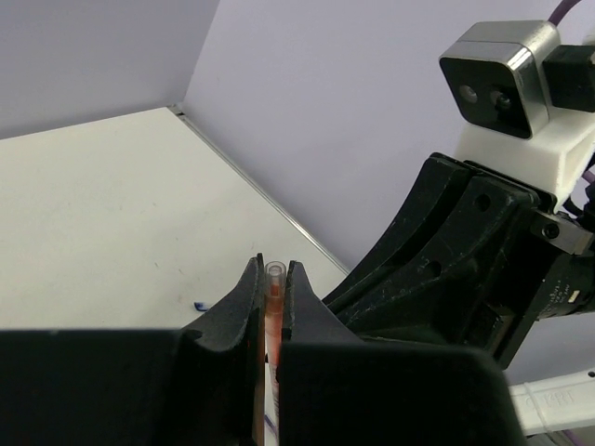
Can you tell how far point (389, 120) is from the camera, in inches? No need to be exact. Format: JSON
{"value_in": 25}
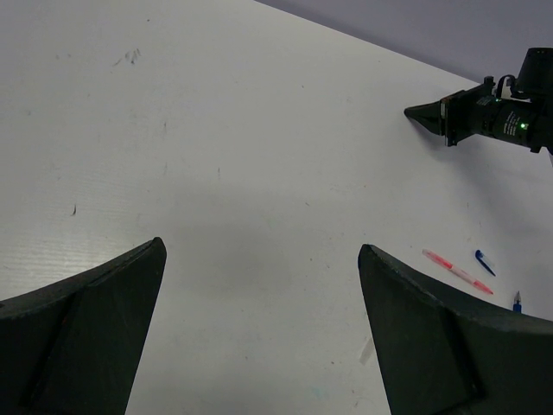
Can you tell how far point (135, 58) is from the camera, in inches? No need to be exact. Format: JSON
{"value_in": 17}
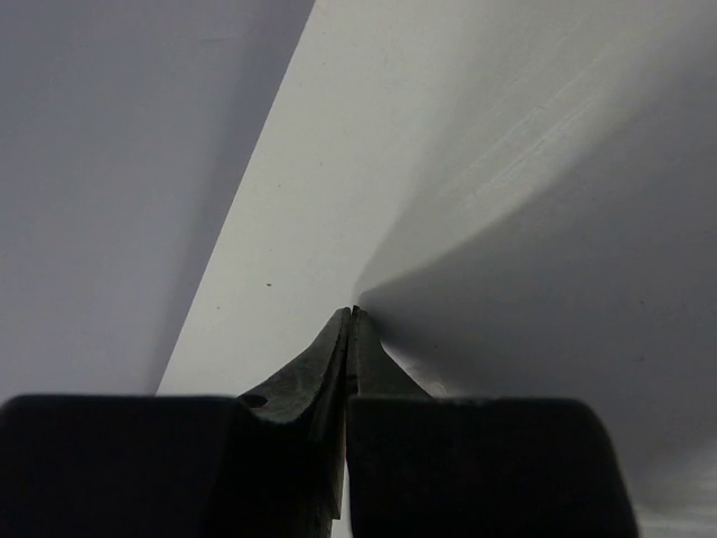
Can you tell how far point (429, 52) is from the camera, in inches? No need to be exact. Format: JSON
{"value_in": 4}
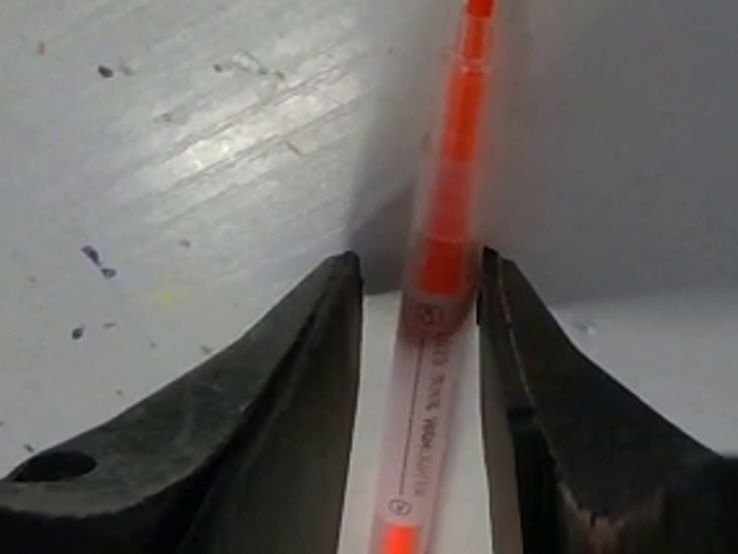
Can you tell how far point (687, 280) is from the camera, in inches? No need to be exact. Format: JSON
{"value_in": 6}
